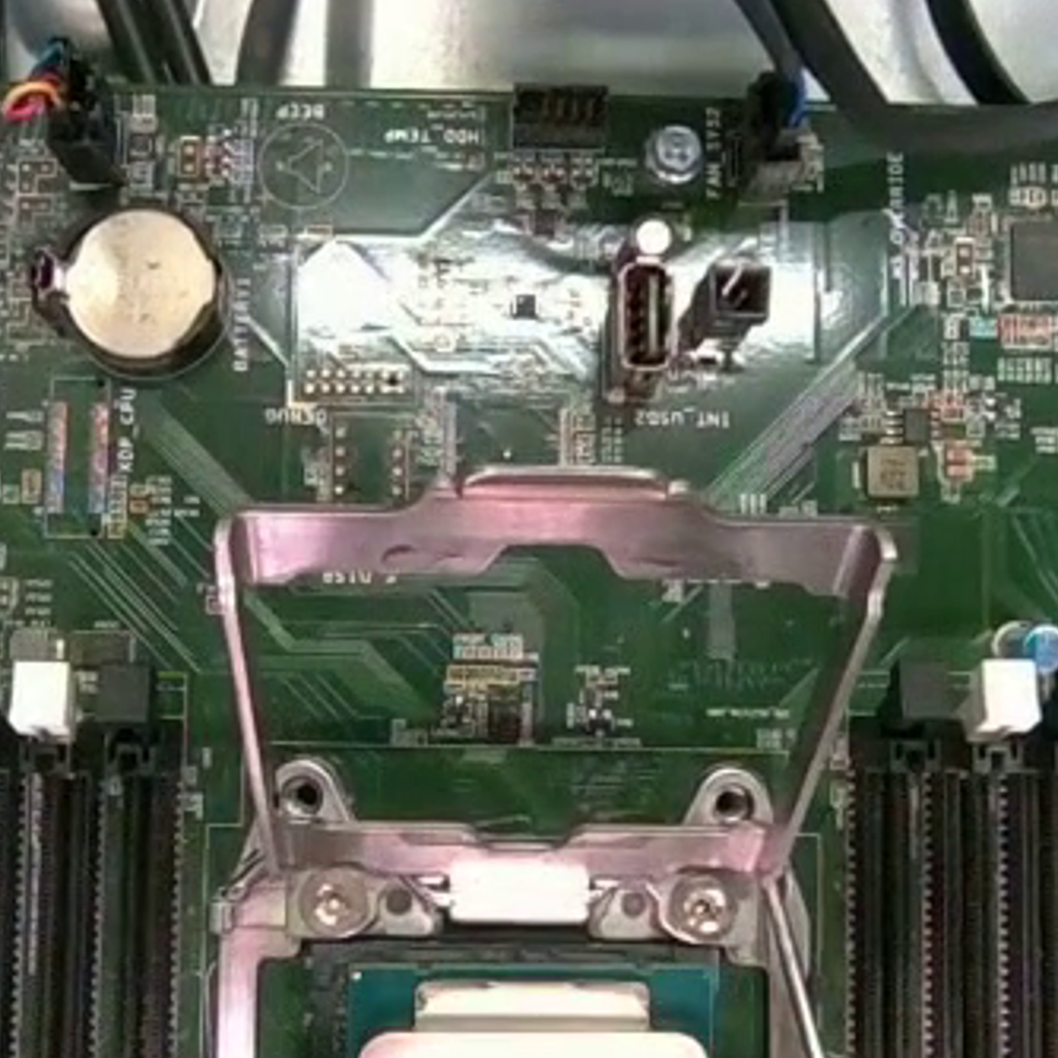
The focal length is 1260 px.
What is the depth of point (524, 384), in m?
0.168
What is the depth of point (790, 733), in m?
0.165
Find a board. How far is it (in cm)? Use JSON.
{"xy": [958, 375], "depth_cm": 16.9}
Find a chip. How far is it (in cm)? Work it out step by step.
Position in the image: (1050, 270)
Edges: (1051, 220), (1051, 302)
Apparent size = 302 - 220 = 82 px
Actual size: about 1.1 cm
Distance from the camera = focal length * actual size / apparent size = 1260 * 1.1 / 82 = 16.9 cm
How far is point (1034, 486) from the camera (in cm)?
16.8
